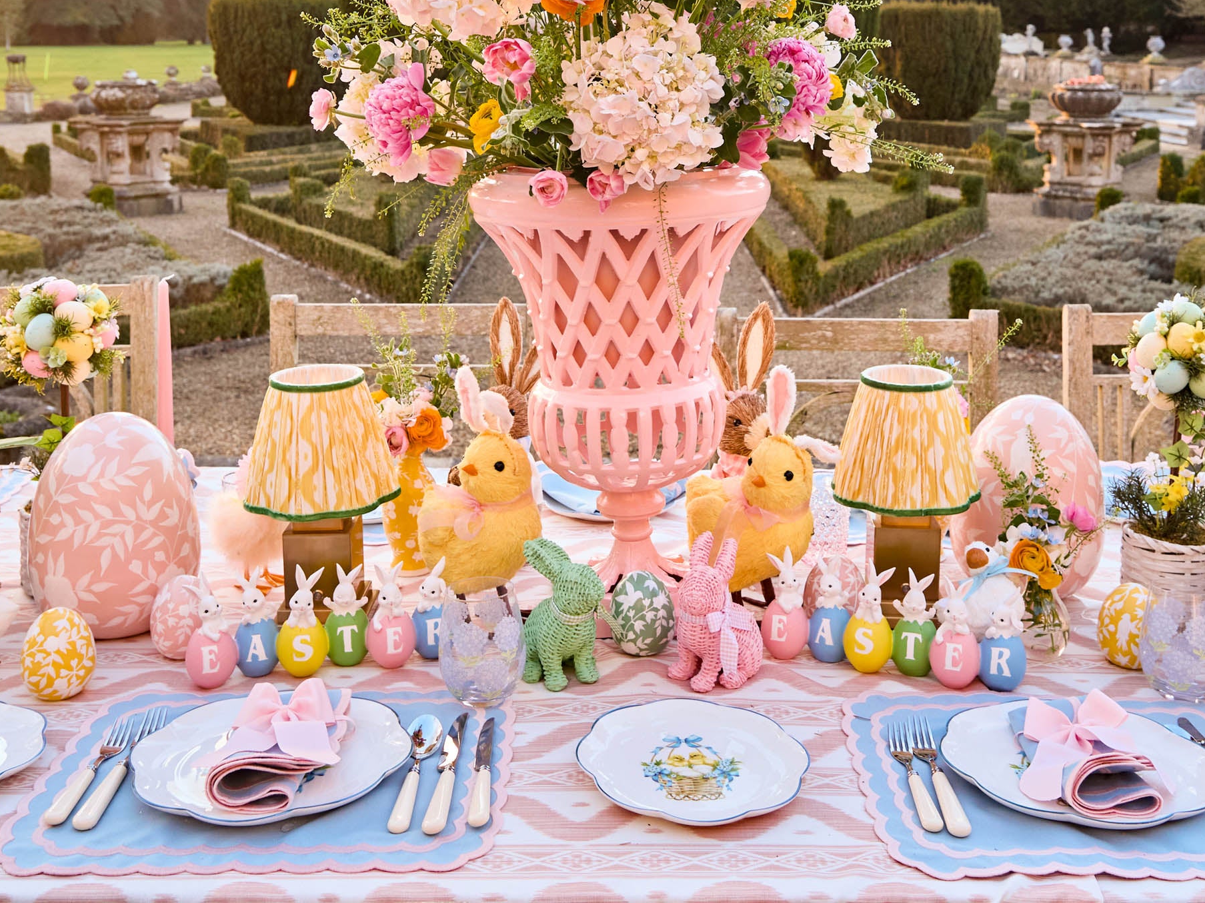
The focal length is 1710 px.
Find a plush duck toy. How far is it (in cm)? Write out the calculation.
Position in the image: (482, 496)
Edge pixels: (474, 576), (490, 390)
Apparent size = sqrt((490 - 474)**2 + (576 - 390)**2) = 187 px
True size ~ 20.4 cm
Depth = focal length * true size / apparent size = 1710 * 20.4 / 187 = 186.5 cm
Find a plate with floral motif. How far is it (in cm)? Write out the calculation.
Position in the image: (691, 760)
Edge pixels: (577, 750), (806, 768)
Apparent size = sqrt((806 - 577)**2 + (768 - 750)**2) = 230 px
True size ~ 21.4 cm
Depth = focal length * true size / apparent size = 1710 * 21.4 / 230 = 159.1 cm
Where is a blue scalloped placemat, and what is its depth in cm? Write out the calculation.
Position in the image: (266, 842)
Edge pixels: (2, 834), (502, 794)
Apparent size = sqrt((502 - 2)**2 + (834 - 794)**2) = 502 px
True size ~ 44.3 cm
Depth = focal length * true size / apparent size = 1710 * 44.3 / 502 = 150.9 cm
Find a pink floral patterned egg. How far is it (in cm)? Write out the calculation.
Position in the image: (113, 524)
Edge pixels: (97, 636), (126, 412)
Apparent size = sqrt((126 - 97)**2 + (636 - 412)**2) = 226 px
True size ~ 24.6 cm
Depth = focal length * true size / apparent size = 1710 * 24.6 / 226 = 186.1 cm
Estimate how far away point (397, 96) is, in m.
1.754
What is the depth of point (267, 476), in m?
1.821
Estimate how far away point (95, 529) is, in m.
1.847
